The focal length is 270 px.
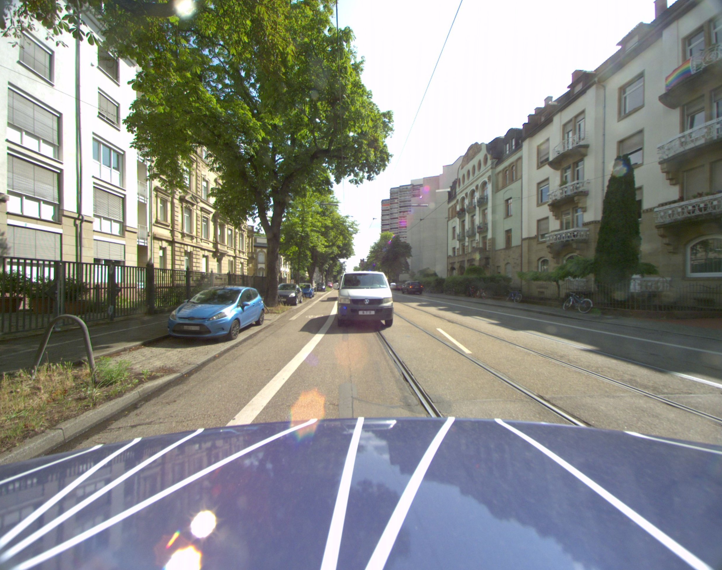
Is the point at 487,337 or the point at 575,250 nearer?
the point at 487,337

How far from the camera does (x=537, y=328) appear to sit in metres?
9.64

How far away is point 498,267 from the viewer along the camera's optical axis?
31738mm

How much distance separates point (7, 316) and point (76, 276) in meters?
1.92

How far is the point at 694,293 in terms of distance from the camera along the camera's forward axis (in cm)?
1340

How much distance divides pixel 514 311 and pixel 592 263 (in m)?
4.63

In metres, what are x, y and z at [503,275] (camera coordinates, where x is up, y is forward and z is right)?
(1.13, 30.56, 16.27)

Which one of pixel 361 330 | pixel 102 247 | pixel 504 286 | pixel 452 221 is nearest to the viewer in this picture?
pixel 361 330

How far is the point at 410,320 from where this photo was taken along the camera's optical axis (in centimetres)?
1127

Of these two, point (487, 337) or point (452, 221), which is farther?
point (452, 221)

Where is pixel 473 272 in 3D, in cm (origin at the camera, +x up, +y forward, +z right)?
(132, 2804, 1179)

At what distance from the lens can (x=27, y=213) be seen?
11.9 meters

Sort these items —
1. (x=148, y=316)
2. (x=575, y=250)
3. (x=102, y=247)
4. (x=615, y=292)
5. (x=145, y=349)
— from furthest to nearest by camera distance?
(x=575, y=250) → (x=102, y=247) → (x=615, y=292) → (x=148, y=316) → (x=145, y=349)

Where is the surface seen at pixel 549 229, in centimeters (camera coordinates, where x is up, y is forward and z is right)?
(491, 2379, 1683)

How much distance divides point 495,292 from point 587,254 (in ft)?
27.3

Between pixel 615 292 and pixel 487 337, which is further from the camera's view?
pixel 615 292

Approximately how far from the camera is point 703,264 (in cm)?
1367

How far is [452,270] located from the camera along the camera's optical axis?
41.2 meters

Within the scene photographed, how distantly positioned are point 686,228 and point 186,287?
25.9 metres

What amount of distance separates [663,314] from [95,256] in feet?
90.1

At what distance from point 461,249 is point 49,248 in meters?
41.3

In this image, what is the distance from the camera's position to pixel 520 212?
90.4 feet

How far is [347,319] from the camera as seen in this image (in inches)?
326
